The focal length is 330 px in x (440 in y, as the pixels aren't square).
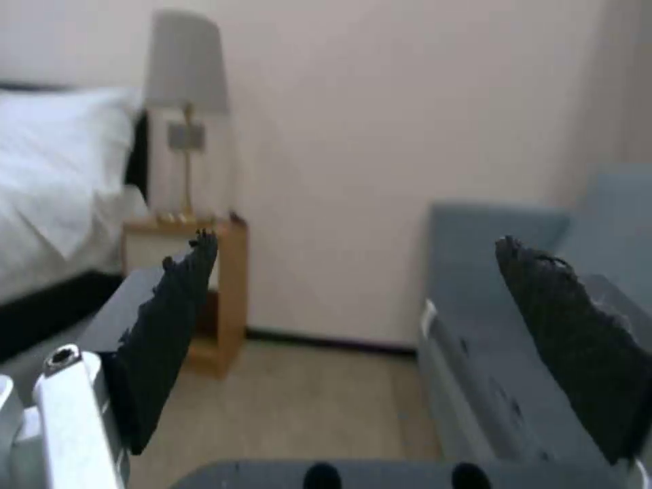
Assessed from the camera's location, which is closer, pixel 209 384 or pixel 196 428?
pixel 196 428

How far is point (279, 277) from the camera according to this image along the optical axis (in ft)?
5.169

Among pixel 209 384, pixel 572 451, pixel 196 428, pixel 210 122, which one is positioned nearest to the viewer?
pixel 572 451

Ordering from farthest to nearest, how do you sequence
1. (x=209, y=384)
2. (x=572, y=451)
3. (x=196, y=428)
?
(x=209, y=384) → (x=196, y=428) → (x=572, y=451)

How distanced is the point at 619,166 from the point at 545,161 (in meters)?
0.318

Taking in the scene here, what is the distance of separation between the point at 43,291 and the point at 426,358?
1.255 metres

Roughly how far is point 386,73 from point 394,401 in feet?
3.386

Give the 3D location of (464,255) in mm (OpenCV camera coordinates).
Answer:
(558, 28, 1332)

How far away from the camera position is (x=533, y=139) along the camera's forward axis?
141.6 cm

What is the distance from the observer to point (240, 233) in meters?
1.452

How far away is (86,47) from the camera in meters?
1.526

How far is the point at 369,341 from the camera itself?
1578mm

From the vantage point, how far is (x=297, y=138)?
1.508 metres

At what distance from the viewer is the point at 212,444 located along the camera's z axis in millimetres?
995

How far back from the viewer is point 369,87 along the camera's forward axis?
1454mm

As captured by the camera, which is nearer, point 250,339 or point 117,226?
point 117,226

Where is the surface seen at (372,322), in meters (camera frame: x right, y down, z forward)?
(0.218, 0.272, 1.561)

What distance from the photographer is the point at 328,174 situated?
1513 millimetres

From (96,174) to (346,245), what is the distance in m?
1.039

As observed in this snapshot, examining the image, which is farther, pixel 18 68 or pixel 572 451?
pixel 18 68

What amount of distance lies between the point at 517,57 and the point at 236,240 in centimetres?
132.3

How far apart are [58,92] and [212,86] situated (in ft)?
2.666

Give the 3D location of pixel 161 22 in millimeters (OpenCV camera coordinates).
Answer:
(-593, -603, 1183)
